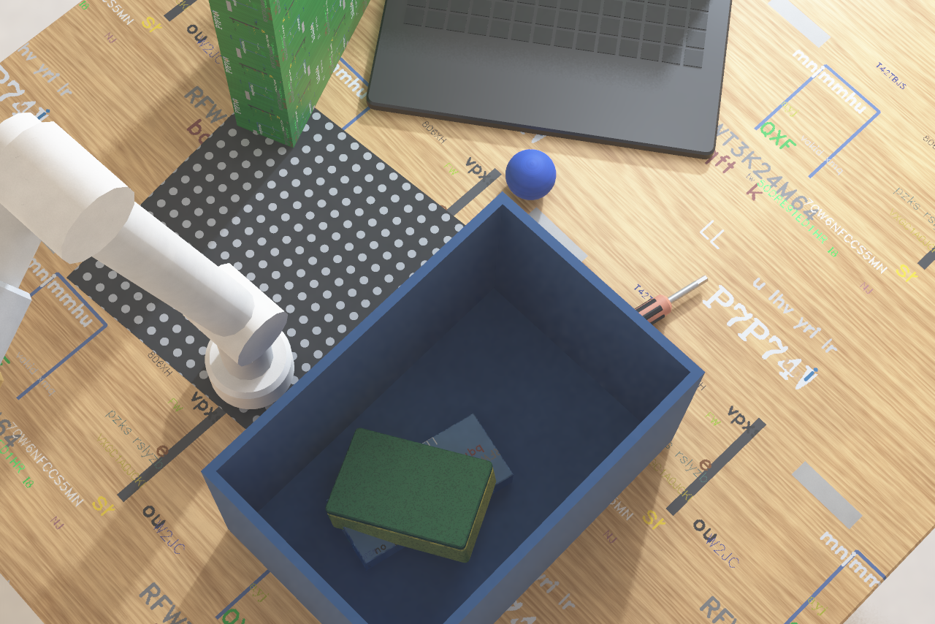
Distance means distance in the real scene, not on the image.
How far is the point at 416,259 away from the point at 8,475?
37.1 centimetres

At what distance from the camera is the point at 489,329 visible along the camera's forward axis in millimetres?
1367

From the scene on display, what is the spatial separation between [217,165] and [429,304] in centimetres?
26.7

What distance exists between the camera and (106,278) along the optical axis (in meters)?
1.378

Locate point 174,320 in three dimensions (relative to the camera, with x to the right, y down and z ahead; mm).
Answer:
(-241, 7, 1367)

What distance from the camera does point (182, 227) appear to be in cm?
139.6

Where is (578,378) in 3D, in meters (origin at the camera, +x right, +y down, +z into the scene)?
(0.091, 0.054, 1.354)

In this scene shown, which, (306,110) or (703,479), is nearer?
(703,479)

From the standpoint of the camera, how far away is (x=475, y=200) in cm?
141.2

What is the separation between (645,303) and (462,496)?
0.777 ft

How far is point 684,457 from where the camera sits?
4.382 ft

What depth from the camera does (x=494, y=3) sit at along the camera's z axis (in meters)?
1.467

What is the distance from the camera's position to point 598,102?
4.706ft

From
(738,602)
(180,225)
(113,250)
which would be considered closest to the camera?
(113,250)

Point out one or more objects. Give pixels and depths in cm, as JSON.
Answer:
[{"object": "ball", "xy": [530, 174], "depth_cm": 137.7}]

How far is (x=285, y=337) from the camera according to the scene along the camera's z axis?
4.363ft

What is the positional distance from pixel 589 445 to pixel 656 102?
1.023 feet
